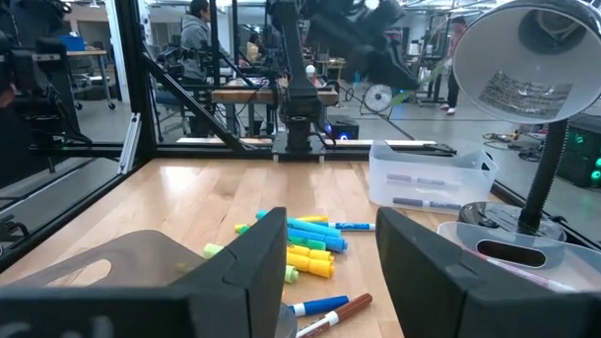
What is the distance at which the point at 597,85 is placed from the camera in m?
0.296

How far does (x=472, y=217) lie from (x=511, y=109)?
176 mm

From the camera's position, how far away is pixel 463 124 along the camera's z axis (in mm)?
3943

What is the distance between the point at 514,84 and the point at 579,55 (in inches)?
2.37

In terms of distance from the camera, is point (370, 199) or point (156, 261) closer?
point (156, 261)

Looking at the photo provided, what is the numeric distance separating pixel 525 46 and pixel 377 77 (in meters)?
0.196

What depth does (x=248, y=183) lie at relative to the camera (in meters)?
0.672

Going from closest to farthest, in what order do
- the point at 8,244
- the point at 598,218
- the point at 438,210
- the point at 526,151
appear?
the point at 8,244 → the point at 438,210 → the point at 598,218 → the point at 526,151

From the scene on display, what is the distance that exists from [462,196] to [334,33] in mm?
348

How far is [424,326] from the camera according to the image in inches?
2.88

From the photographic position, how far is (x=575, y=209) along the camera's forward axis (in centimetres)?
269.3

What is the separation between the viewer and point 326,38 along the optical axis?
537 millimetres

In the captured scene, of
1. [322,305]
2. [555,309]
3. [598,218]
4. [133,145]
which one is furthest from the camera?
[598,218]

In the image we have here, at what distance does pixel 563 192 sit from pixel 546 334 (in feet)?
12.612

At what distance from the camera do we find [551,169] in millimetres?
425

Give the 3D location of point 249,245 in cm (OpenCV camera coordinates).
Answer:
(-1.2, 1.8, 7.7)

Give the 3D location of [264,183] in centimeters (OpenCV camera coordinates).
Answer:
(-7.6, 3.1, 67.1)

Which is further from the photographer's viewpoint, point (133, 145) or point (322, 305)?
point (133, 145)

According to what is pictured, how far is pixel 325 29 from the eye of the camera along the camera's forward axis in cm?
53.4

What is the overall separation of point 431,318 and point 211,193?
0.590m

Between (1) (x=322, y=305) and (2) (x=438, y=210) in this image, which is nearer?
(1) (x=322, y=305)

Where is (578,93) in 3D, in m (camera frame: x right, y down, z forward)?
(0.269, -0.073, 0.311)

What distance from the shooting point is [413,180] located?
0.555m
